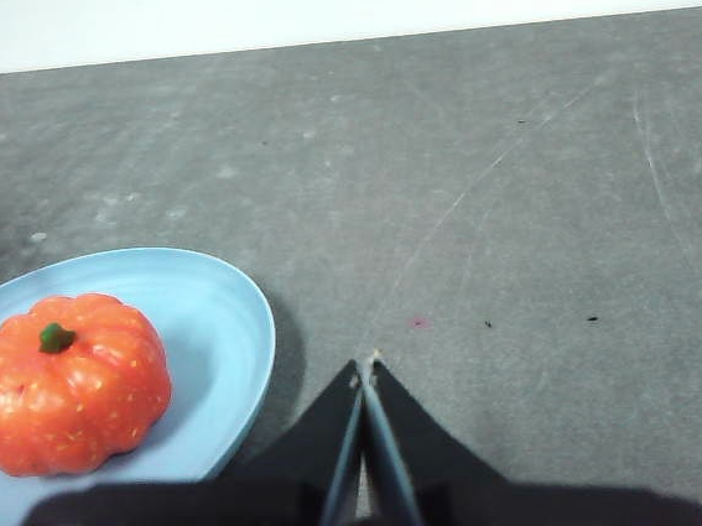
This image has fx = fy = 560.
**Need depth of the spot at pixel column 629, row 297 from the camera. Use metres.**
Somewhere near 0.293 metres.

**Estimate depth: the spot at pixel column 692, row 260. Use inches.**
That's 12.2 inches.

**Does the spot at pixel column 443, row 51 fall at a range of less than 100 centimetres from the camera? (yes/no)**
Yes

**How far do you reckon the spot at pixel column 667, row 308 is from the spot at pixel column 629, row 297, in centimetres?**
Roughly 1.9 centimetres in a straight line.

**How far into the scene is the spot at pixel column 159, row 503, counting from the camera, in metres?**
Close to 0.055 metres.

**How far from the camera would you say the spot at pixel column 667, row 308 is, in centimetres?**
Estimated at 28.4 centimetres.

